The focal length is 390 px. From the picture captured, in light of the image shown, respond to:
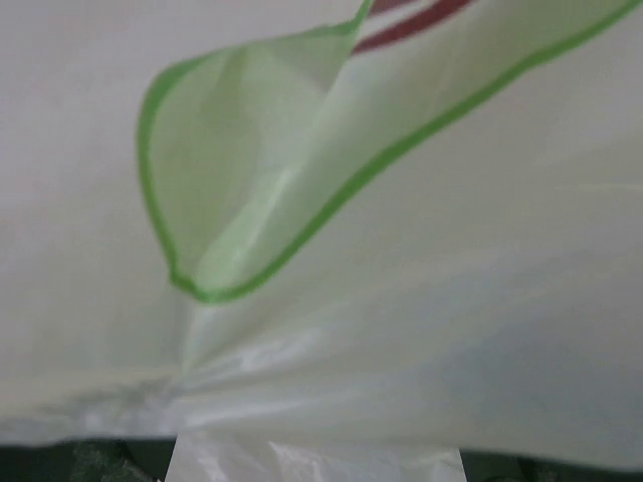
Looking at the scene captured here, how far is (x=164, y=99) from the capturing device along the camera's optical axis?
0.923 feet

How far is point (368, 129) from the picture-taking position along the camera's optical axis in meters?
0.254

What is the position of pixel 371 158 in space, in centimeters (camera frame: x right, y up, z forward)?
(3.3, 5.3, 24.8)

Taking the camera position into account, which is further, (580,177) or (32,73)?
(32,73)

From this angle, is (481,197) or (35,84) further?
(35,84)

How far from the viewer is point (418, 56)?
0.259 m

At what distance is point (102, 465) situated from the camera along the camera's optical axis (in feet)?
0.269

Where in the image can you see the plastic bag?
(402, 301)

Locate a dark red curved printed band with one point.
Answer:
(412, 25)

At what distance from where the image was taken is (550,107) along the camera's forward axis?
245mm

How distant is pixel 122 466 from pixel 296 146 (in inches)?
7.94

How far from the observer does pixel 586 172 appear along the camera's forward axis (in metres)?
0.225

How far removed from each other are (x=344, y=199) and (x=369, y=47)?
0.109 metres

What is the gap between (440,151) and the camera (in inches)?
9.66

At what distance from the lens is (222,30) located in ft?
0.923

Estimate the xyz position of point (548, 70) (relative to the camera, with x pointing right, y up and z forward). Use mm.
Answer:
(148, 111, 252)

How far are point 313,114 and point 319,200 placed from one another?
0.211 feet

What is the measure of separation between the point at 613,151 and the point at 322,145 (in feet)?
0.566
